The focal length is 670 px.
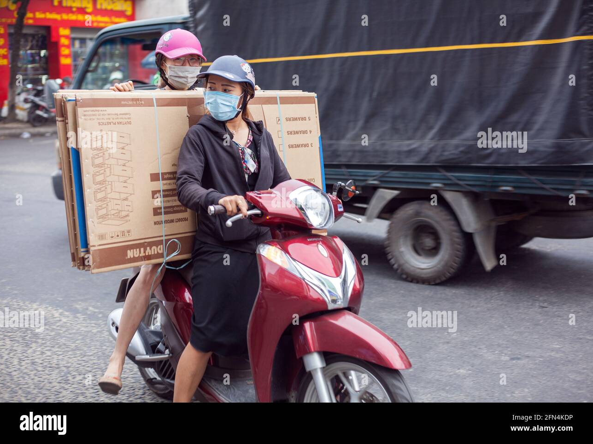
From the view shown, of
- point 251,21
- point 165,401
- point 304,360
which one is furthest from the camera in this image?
point 251,21

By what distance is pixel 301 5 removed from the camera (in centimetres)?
598

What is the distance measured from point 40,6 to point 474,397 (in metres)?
22.8

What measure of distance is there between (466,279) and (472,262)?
61cm

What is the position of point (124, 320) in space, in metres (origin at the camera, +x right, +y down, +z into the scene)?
(-0.83, 0.47, 3.24)

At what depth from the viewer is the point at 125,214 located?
2.89 m

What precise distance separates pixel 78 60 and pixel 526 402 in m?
23.5

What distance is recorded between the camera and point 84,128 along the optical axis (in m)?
2.74

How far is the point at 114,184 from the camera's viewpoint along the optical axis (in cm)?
284

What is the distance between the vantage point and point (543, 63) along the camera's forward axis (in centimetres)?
482

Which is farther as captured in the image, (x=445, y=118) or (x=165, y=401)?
(x=445, y=118)

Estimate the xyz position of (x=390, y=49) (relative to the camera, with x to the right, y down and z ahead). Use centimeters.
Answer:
(78, -143, 558)

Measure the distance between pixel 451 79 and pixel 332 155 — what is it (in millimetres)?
1291

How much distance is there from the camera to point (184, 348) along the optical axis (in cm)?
318

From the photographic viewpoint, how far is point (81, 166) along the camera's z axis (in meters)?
2.74

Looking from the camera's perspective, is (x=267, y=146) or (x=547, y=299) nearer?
(x=267, y=146)

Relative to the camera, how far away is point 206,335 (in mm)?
2877

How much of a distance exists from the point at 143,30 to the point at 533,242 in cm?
473

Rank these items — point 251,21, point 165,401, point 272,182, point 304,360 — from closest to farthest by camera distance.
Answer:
1. point 304,360
2. point 272,182
3. point 165,401
4. point 251,21

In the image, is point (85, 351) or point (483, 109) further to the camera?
point (483, 109)

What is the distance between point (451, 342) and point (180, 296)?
2.10 metres

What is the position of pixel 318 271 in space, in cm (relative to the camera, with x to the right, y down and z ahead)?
(9, 19, 261)

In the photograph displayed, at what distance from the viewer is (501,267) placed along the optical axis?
6.27 meters
